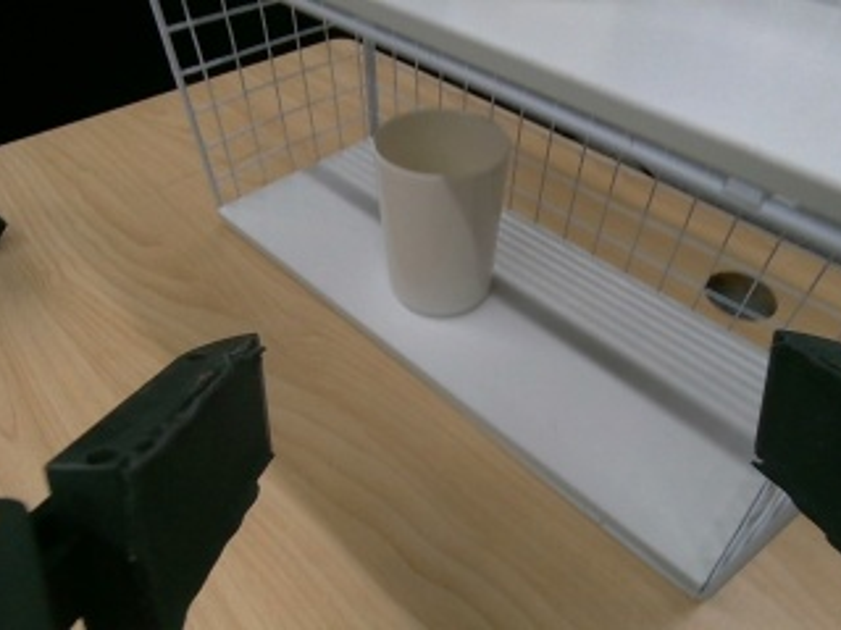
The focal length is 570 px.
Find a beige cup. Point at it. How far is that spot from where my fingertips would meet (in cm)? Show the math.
Where the fingertips would meet: pixel (506, 348), depth ≈ 11.2 cm
Beige cup: pixel (440, 208), depth ≈ 28.7 cm
Forward = object depth - fingertip depth = 28.7 - 11.2 = 17.5 cm
Right of the fingertips ≈ -2.0 cm
Down from the fingertips ≈ -6.0 cm
Total distance = sqrt(forward^2 + right^2 + down^2) = sqrt(17.5^2 + (-2.0)^2 + (-6.0)^2) = 18.6 cm
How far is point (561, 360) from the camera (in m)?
0.329
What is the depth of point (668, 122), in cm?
15.4
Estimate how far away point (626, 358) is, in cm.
33.2
